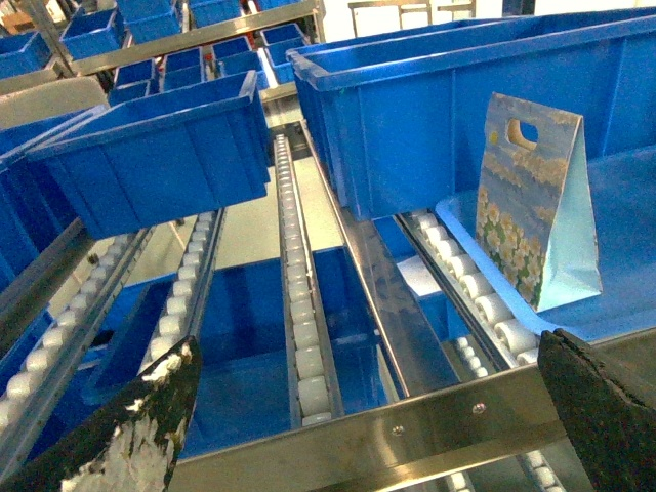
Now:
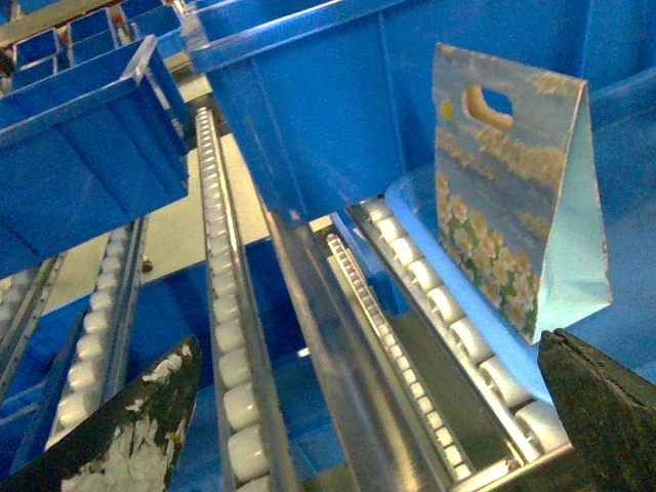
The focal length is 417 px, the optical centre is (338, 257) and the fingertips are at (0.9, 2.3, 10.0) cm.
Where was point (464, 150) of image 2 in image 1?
[503, 166]
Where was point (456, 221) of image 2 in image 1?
[490, 224]
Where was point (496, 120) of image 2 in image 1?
[526, 144]
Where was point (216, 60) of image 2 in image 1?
[333, 85]
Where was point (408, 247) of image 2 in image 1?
[449, 247]
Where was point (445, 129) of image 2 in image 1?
[491, 152]
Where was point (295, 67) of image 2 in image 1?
[386, 99]
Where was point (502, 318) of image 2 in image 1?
[517, 295]
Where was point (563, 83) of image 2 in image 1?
[569, 116]
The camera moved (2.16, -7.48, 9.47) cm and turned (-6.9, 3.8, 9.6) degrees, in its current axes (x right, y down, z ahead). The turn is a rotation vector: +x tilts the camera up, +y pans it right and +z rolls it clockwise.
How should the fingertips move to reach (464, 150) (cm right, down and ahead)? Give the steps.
In image 1: (503, 166)
Lens distortion: small
Corrected for the turn = (503, 166) rotated by (6.9, -3.8, -9.6) degrees = (456, 90)
Shift in y = 90 - 150 = -60 px
Pixels from centre = 90 - 257 = -167 px
Depth = (focal length * move down - pixels from centre * move ahead) / shift = (417 * (-7.48) - (-167) * 9.47) / (-60) = (-3119.16 - (-1581.49)) / (-60) = -1537.67 / (-60) = 25.6 cm
Right of the camera = (x - centre x) * depth / focal length = (464 - 338) * 25.6 / 417 = 7.7 cm
Down from the camera = (y - centre y) * depth / focal length = (150 - 257) * 25.6 / 417 = -6.6 cm
From the fingertips = (right, down, depth) - fingertips = (7.7, -6.6, 25.6) - (0.9, 2.3, 10.0) = (6.8, -8.9, 15.6) cm
Between the fingers? no
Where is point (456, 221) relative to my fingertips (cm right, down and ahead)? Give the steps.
In image 1: (490, 224)
Lens distortion: small
Corrected for the turn = (490, 224) rotated by (6.9, -3.8, -9.6) degrees = (450, 151)
Shift in y = 151 - 221 = -70 px
Pixels from centre = 151 - 257 = -106 px
Depth = (focal length * move down - pixels from centre * move ahead) / shift = (417 * (-7.48) - (-106) * 9.47) / (-70) = (-3119.16 - (-1003.82)) / (-70) = -2115.34 / (-70) = 30.2 cm
Right of the camera = (x - centre x) * depth / focal length = (456 - 338) * 30.2 / 417 = 8.5 cm
Down from the camera = (y - centre y) * depth / focal length = (221 - 257) * 30.2 / 417 = -2.6 cm
From the fingertips = (right, down, depth) - fingertips = (8.5, -2.6, 30.2) - (0.9, 2.3, 10.0) = (7.6, -4.9, 20.2) cm
Between the fingers? no
